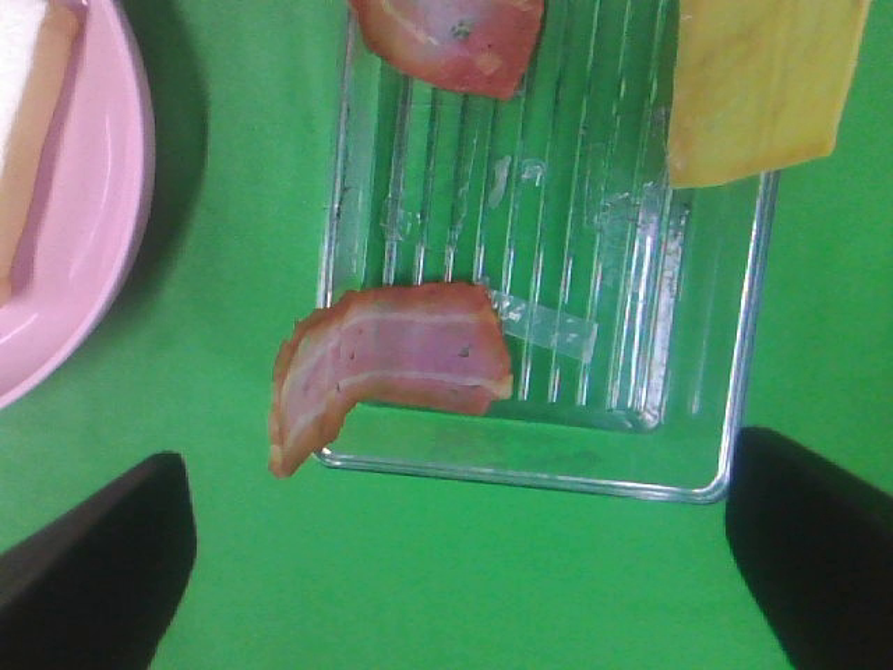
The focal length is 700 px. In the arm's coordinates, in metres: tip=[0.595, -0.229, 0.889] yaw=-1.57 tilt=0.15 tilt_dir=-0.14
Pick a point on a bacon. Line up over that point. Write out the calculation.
Bacon: pixel (423, 345)
Spot straight below the gripper: (430, 315)
Gap right in the image ≈ -0.002 m
Gap up in the image ≈ -0.012 m
Image right, in the arm's axes = (cos(yaw), sin(yaw)) = (cos(-1.57), sin(-1.57)) = (0.001, -1.000)
Image up, in the arm's axes = (-sin(yaw), cos(yaw)) = (1.000, 0.001)
Move = gap right × image right + gap up × image up = -0.002 × (0.001, -1.000) + (-0.012) × (1.000, 0.001) = (-0.012, 0.002) m
Target = tip + move = (0.595, -0.229) + (-0.012, 0.002) = (0.583, -0.227) m
Length of the move = √((-0.012)² + 0.002²) = 0.012 m
Lined up to begin with (within 0.02 m)? 0.012 < 0.02, so yes
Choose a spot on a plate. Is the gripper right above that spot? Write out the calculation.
Plate: pixel (81, 237)
Spot straight below the gripper: (430, 315)
Gap right in the image ≈ -0.125 m
Gap up in the image ≈ 0.026 m
Image right, in the arm's axes = (cos(yaw), sin(yaw)) = (cos(-1.57), sin(-1.57)) = (0.001, -1.000)
Image up, in the arm's axes = (-sin(yaw), cos(yaw)) = (1.000, 0.001)
Move = gap right × image right + gap up × image up = -0.125 × (0.001, -1.000) + 0.026 × (1.000, 0.001) = (0.026, 0.125) m
Target = tip + move = (0.595, -0.229) + (0.026, 0.125) = (0.621, -0.104) m
Length of the move = √(0.026² + 0.125²) = 0.128 m
Lined up (within 0.02 m)? 0.128 ≥ 0.02, so no
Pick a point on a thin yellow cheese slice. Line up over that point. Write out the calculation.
Thin yellow cheese slice: pixel (763, 66)
Spot straight below the gripper: (430, 315)
Gap right in the image ≈ 0.096 m
Gap up in the image ≈ 0.082 m
Image right, in the arm's axes = (cos(yaw), sin(yaw)) = (cos(-1.57), sin(-1.57)) = (0.001, -1.000)
Image up, in the arm's axes = (-sin(yaw), cos(yaw)) = (1.000, 0.001)
Move = gap right × image right + gap up × image up = 0.096 × (0.001, -1.000) + 0.082 × (1.000, 0.001) = (0.082, -0.096) m
Target = tip + move = (0.595, -0.229) + (0.082, -0.096) = (0.677, -0.325) m
Length of the move = √(0.082² + (-0.096)²) = 0.126 m
Lined up to begin with (within 0.02 m)? 0.126 ≥ 0.02, so no
